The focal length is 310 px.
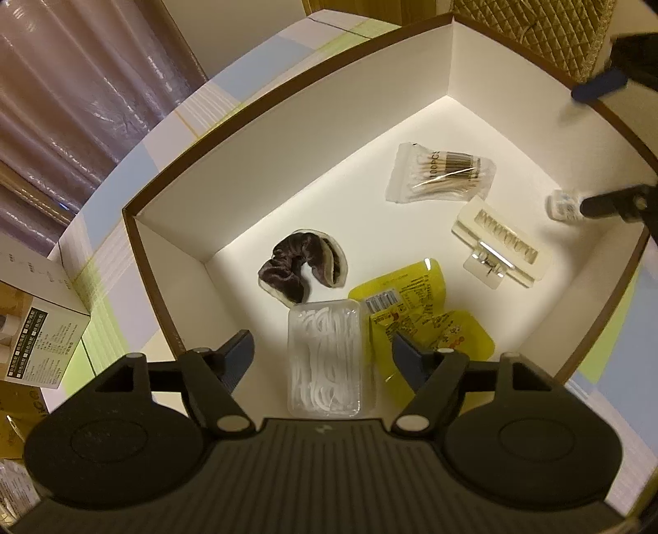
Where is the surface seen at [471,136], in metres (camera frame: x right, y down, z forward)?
(0.156, -0.132, 0.276)

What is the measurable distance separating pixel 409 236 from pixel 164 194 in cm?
19.8

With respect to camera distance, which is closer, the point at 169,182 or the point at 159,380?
the point at 159,380

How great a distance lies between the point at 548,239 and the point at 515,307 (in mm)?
75

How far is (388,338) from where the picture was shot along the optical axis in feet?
0.732

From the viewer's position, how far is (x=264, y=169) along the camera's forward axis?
0.793 feet

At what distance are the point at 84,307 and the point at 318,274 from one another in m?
0.313

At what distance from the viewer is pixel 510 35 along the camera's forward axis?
50.0cm

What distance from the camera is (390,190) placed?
272 mm

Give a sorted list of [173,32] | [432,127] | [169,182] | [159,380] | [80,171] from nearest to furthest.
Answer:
1. [159,380]
2. [169,182]
3. [432,127]
4. [173,32]
5. [80,171]

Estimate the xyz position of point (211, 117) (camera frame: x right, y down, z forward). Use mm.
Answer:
(-153, -199, 371)

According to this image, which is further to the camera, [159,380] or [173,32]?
[173,32]

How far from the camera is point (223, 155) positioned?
205 millimetres

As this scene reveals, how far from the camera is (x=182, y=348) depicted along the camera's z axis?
14.5cm

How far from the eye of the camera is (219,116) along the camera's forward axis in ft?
1.208

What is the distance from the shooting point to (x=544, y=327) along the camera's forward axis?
0.608 feet

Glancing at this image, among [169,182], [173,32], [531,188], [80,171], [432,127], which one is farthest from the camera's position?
[80,171]

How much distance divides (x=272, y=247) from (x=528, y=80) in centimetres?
28.5

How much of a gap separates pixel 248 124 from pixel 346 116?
94 mm

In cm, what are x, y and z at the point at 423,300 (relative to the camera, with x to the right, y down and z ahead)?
(7.7, 3.0, 22.7)

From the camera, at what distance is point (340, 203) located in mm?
278

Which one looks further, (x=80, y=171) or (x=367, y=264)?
(x=80, y=171)

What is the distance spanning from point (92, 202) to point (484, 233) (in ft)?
1.692
